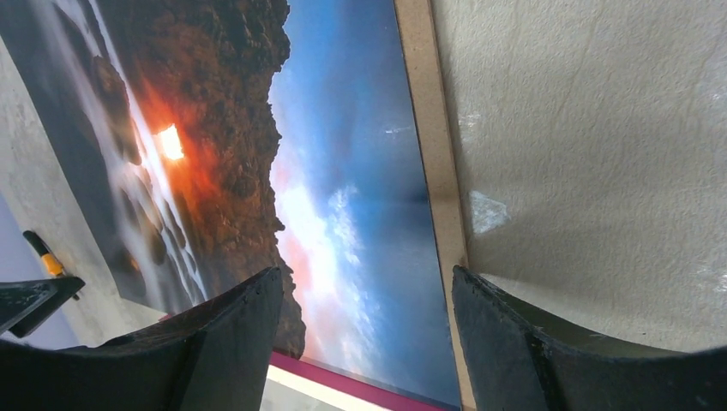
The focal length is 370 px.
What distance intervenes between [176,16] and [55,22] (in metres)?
0.152

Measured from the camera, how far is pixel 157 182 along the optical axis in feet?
0.890

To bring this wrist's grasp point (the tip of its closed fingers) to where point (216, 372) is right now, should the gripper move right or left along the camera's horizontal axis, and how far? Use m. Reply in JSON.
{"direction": "left", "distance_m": 0.032}

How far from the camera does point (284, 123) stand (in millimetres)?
178

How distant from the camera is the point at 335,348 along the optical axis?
22.1cm

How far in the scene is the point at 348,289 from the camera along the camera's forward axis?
19.5 centimetres

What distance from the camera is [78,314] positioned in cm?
59.4

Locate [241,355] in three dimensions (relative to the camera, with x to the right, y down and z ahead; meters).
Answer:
(-0.034, 0.038, 0.098)

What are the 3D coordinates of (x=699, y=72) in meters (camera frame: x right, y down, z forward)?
(0.085, -0.036, 0.095)

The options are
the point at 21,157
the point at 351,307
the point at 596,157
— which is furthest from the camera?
the point at 21,157

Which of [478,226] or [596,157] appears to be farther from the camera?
[478,226]

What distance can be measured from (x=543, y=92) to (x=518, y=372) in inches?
3.27

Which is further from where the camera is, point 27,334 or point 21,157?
point 21,157

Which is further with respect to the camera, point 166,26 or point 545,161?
point 166,26

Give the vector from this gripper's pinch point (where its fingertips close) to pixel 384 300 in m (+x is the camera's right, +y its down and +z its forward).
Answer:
(0.009, 0.018, 0.035)

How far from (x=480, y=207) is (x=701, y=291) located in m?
0.071

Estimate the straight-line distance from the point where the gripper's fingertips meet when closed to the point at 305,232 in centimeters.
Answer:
6.1

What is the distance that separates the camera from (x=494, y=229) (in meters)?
0.141

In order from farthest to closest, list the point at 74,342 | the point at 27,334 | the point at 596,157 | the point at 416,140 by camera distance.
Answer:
1. the point at 74,342
2. the point at 27,334
3. the point at 416,140
4. the point at 596,157

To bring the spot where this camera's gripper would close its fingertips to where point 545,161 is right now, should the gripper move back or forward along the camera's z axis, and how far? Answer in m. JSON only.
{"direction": "back", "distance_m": 0.026}

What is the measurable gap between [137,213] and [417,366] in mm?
265

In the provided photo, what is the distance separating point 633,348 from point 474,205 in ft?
0.265

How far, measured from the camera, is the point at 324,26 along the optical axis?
0.479ft

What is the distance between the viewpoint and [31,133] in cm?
39.3

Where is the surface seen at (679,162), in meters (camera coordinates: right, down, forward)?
(0.087, -0.014, 0.103)

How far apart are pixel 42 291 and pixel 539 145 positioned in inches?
16.59

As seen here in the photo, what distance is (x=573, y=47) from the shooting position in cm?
10.7
